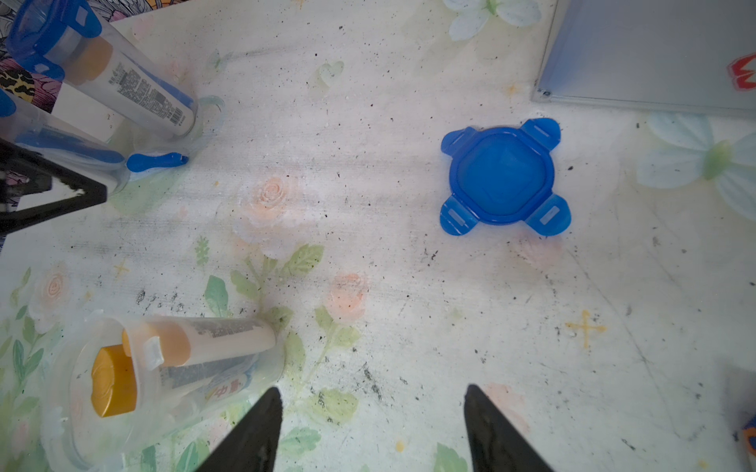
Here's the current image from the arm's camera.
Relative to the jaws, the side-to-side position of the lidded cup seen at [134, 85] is 0.276 m to the left.
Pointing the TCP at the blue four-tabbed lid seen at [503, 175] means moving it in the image up.
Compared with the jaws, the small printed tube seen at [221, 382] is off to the left.
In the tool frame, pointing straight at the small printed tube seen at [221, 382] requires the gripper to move down.
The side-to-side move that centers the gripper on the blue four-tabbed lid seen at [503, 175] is 0.117 m to the right.
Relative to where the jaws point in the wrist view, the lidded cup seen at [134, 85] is 0.107 m up.
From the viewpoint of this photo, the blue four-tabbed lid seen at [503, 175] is 0.237 m away.
